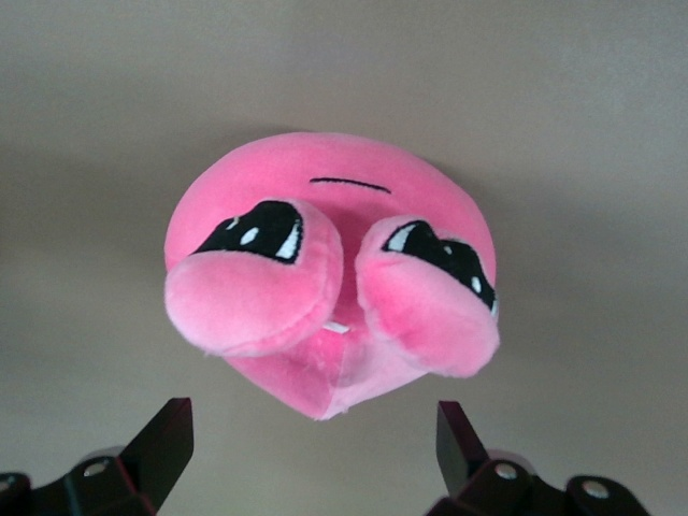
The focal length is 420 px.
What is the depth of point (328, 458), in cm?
39.6
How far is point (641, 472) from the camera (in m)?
0.383
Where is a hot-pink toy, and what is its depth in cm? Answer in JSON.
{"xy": [330, 262], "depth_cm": 14.1}
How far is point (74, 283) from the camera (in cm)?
33.2
